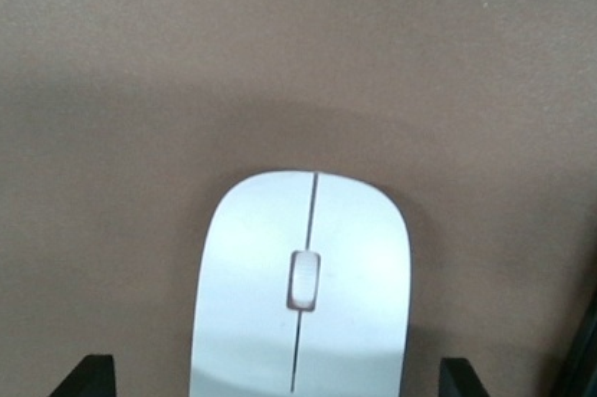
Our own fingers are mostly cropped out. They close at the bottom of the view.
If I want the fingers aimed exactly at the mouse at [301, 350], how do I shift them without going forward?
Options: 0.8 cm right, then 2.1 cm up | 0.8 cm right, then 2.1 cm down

0.8 cm right, then 2.1 cm up

